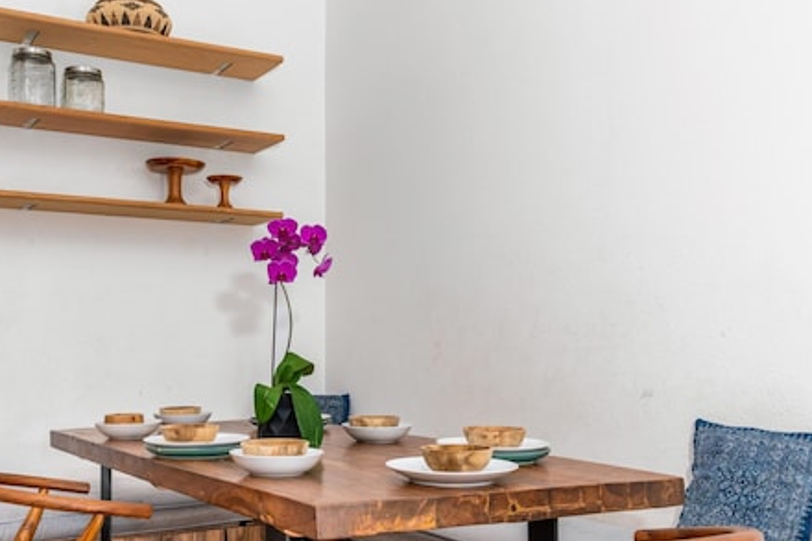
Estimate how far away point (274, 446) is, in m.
1.916
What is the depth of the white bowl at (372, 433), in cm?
244.1
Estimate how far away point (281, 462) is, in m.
1.830
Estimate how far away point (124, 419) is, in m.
2.645
